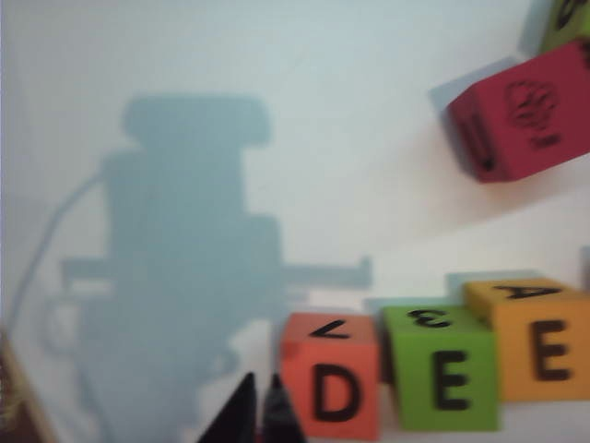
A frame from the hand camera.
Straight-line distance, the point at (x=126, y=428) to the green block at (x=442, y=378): 8 in.
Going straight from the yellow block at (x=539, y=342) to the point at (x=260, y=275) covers 6 in.
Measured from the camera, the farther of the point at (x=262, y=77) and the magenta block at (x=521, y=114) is the point at (x=262, y=77).
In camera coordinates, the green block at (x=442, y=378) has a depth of 8 in.
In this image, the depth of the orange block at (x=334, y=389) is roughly 8 in.
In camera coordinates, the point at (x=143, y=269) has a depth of 11 in.
